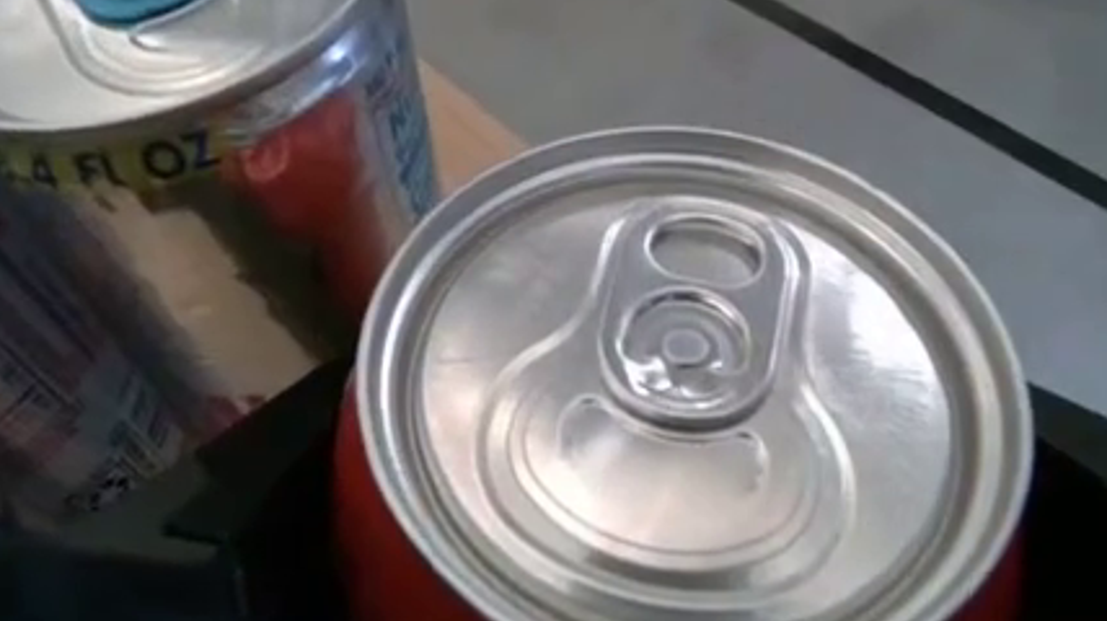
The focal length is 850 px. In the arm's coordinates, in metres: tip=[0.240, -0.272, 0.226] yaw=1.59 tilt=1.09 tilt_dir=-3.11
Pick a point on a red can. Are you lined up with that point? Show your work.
Red can: pixel (686, 410)
Where the gripper would land if it went straight down: (634, 398)
Gap right in the picture ≈ 0.002 m
Gap up in the picture ≈ -0.023 m
Picture right, in the arm's axes = (cos(yaw), sin(yaw)) = (cos(1.59), sin(1.59)) = (-0.019, 1.000)
Picture up, in the arm's axes = (-sin(yaw), cos(yaw)) = (-1.000, -0.019)
Move = gap right × picture right + gap up × picture up = 0.002 × (-0.019, 1.000) + (-0.023) × (-1.000, -0.019) = (0.023, 0.002) m
New position = tip + move = (0.240, -0.272) + (0.023, 0.002) = (0.263, -0.270) m
Length of the move = √(0.023² + 0.002²) = 0.023 m
Lined up (within 0.02 m)? 0.023 ≥ 0.02, so no
